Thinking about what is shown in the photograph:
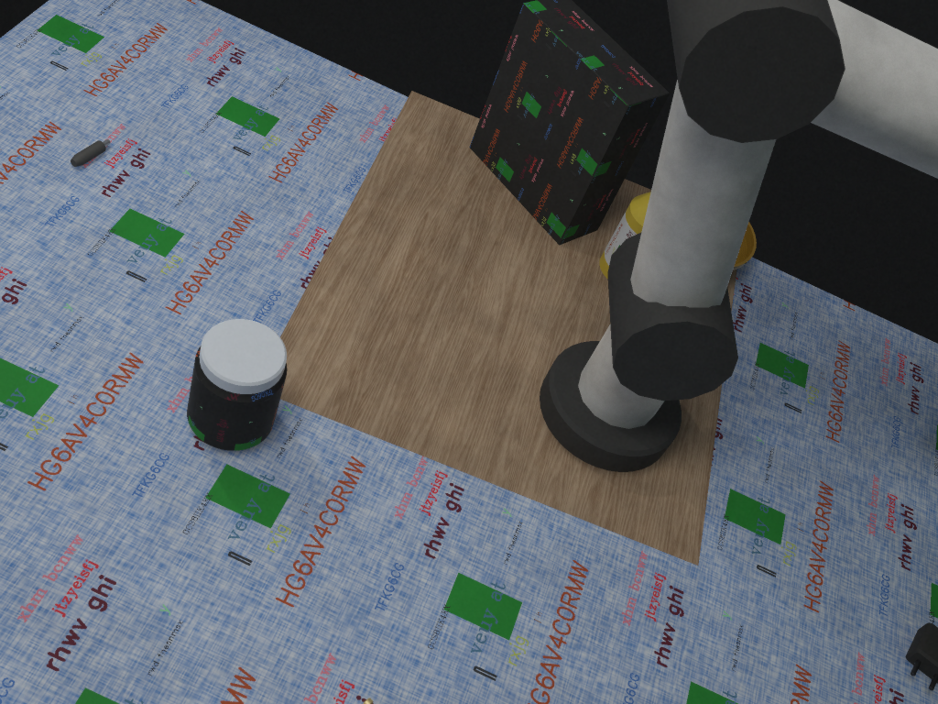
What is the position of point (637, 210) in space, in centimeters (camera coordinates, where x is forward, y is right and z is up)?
(114.1, 17.6, 14.8)

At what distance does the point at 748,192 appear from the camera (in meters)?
0.811

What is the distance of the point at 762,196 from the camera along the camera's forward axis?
8.025 feet

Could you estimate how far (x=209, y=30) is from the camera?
127.3 centimetres

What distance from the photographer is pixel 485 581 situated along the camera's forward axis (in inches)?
36.25

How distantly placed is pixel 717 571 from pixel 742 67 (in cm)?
48.7

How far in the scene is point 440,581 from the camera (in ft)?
2.980

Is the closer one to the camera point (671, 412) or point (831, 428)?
point (671, 412)

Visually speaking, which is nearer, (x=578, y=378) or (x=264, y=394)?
(x=264, y=394)

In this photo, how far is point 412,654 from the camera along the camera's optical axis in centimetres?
86.1

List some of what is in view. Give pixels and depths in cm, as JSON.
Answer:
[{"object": "plug", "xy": [89, 153], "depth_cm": 108.2}, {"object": "charger", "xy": [925, 653], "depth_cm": 97.8}]

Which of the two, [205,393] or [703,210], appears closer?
[703,210]

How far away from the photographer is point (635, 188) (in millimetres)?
1318

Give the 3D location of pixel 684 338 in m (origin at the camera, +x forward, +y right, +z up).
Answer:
(0.900, 0.178, 0.011)

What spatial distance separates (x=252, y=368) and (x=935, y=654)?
2.150 feet

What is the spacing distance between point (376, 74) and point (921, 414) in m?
1.468

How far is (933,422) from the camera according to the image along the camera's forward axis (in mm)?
1209

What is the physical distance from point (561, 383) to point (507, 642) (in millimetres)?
259
